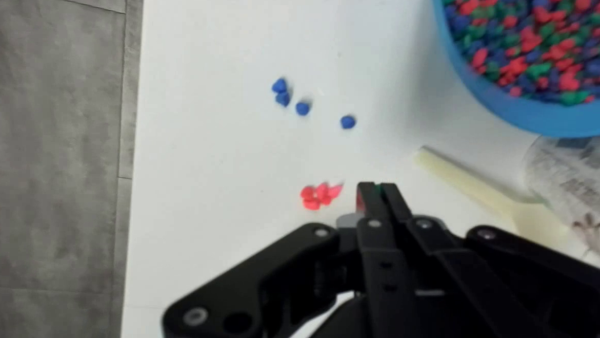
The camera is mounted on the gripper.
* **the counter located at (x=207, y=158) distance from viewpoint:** 232 millimeters
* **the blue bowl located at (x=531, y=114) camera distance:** 186 millimeters
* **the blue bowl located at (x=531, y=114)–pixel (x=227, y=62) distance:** 160 millimeters
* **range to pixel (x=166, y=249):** 257 millimeters
